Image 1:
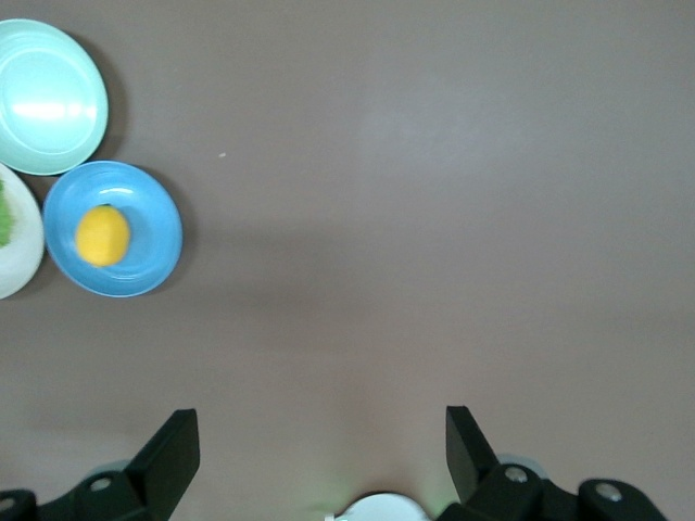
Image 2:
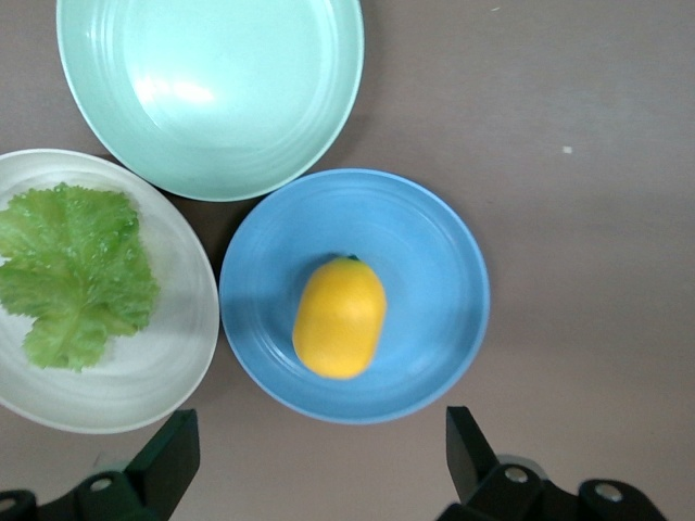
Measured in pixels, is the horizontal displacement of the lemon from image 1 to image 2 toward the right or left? right
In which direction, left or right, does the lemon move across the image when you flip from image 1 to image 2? right
